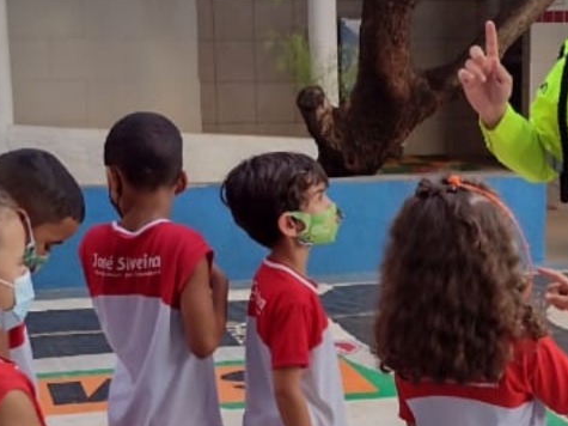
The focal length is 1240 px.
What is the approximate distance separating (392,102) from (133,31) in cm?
308

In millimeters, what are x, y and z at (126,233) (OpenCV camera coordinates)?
(-351, 48, 2866)

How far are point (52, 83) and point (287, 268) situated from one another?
8270 mm

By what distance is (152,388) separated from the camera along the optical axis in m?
2.85

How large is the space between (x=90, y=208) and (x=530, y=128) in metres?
4.85

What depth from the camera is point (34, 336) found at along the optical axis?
6402mm

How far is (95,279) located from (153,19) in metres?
8.11

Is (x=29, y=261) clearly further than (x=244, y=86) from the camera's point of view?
No

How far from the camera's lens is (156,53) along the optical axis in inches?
428

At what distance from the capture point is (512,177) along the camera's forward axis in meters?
7.99

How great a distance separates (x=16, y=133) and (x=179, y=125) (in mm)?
2377

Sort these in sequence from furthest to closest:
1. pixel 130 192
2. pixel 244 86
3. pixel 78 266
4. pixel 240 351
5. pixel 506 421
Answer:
pixel 244 86, pixel 78 266, pixel 240 351, pixel 130 192, pixel 506 421

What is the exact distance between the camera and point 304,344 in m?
2.68

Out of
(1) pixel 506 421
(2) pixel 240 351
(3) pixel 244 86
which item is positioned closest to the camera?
(1) pixel 506 421

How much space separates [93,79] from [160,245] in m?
8.13

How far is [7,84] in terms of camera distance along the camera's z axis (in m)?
8.87

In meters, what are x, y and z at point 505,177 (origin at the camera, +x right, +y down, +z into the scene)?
(1.43, -0.23, 7.95)

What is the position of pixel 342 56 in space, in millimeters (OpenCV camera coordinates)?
(508, -1342, 10764)

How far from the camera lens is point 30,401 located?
2.17m

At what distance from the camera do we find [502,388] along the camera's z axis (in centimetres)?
240

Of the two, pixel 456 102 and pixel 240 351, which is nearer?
pixel 240 351

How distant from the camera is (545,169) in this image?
309 centimetres

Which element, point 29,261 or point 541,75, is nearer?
point 29,261
